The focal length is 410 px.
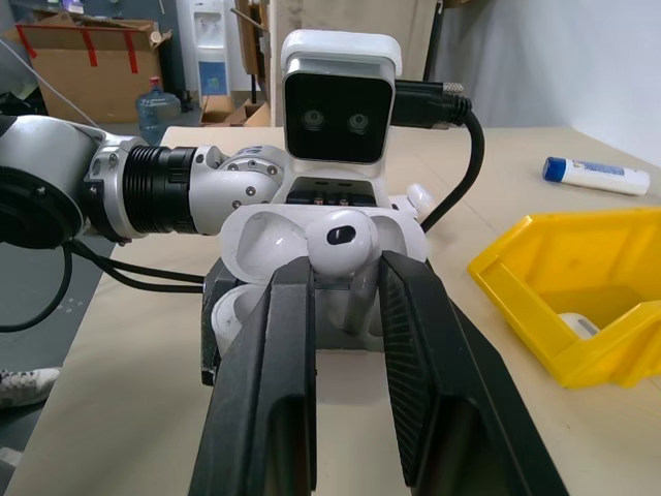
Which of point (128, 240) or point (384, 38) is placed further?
point (128, 240)

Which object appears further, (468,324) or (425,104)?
(425,104)

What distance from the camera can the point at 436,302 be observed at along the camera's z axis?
7.3 centimetres

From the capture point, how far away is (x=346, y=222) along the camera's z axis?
0.095 meters

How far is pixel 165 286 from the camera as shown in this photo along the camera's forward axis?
1.062 ft

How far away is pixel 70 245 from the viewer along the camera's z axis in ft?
0.828

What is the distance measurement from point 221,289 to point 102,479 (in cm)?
15.0

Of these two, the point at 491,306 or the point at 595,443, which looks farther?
the point at 491,306

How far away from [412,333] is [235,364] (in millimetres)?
29

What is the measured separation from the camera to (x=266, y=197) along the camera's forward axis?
9.38 inches

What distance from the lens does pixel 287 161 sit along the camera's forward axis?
183 mm

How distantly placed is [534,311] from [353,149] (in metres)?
0.190

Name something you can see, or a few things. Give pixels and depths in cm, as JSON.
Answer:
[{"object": "case", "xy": [263, 234], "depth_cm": 12.6}, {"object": "earbuds", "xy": [342, 240], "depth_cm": 9.4}]

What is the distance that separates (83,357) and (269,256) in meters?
0.220

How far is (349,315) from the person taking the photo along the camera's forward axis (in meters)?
0.110

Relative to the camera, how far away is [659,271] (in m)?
0.357

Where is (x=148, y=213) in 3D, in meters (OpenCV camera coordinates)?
(-0.105, -0.020, 0.243)

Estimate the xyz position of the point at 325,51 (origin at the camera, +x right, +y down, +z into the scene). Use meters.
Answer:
(0.000, -0.072, 0.149)
